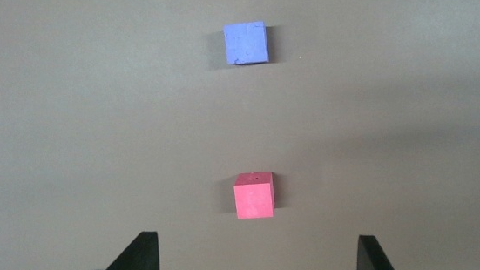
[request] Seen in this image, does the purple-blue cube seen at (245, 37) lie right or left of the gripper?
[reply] left
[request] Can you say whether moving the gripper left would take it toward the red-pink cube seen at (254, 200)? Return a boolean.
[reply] true
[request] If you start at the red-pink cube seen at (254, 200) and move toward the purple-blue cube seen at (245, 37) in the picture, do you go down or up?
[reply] up
